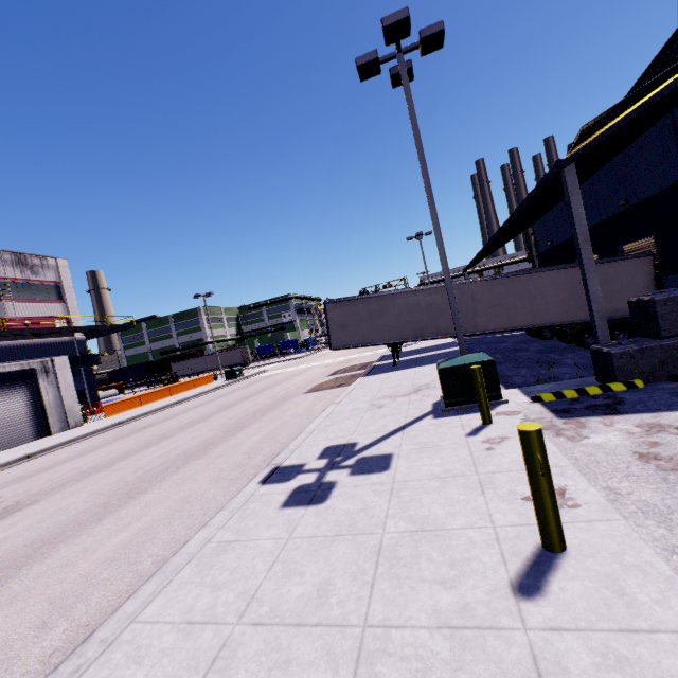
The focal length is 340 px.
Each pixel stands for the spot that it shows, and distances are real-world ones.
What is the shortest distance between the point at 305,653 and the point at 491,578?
5.63ft

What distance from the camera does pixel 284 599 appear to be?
133 inches

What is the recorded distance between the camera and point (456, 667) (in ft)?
7.80

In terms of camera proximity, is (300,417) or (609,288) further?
(609,288)

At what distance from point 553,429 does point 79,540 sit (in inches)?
354

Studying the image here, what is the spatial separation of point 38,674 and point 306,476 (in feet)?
12.6

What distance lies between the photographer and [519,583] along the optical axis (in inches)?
116

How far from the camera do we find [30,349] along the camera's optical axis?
28.2m

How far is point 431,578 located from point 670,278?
17905 mm

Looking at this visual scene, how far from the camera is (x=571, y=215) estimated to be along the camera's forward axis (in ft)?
28.6

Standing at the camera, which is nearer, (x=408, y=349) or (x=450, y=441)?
(x=450, y=441)

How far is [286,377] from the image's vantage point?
27.5 meters

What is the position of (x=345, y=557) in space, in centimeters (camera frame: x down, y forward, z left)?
(244, 378, -8)

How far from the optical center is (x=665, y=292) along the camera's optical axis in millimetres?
7535

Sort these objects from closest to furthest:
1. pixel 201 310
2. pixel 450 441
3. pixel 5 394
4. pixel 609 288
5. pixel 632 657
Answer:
pixel 632 657 → pixel 450 441 → pixel 609 288 → pixel 5 394 → pixel 201 310

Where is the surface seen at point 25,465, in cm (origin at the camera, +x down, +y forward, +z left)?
(552, 1479, 1366)

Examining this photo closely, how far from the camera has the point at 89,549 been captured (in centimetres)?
588

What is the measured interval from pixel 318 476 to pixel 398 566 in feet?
9.37

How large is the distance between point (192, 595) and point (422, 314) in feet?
51.4

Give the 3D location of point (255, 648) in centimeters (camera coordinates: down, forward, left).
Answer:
(264, 288, 71)

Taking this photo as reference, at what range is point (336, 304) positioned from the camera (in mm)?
18719

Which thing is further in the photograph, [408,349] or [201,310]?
[201,310]

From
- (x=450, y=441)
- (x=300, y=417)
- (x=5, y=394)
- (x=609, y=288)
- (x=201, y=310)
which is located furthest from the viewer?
(x=201, y=310)
